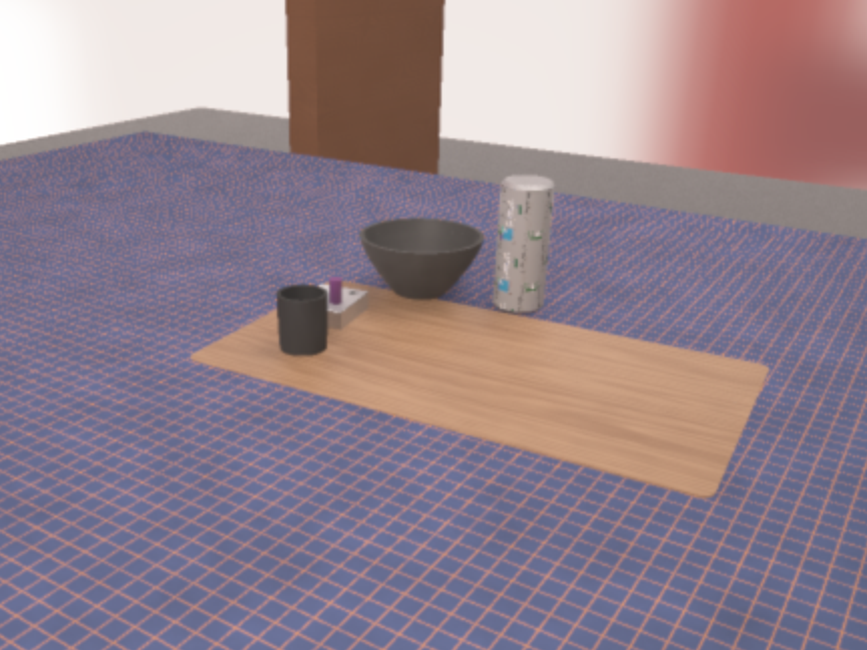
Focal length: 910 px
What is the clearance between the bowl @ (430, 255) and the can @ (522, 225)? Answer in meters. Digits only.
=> 0.017
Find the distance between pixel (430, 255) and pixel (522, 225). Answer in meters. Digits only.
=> 0.095
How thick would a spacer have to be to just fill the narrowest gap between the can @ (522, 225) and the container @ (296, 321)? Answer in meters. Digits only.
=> 0.197
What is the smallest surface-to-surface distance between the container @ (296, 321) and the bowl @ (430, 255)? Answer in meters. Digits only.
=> 0.107
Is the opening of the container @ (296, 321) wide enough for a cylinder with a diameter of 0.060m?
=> no
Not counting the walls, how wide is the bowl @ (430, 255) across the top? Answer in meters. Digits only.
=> 0.124
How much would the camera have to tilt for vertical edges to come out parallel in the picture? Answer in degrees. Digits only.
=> 22
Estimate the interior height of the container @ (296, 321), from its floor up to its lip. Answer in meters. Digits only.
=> 0.047
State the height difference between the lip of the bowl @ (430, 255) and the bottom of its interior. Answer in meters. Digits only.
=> 0.056
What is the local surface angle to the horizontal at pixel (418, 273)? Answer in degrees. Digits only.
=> 60
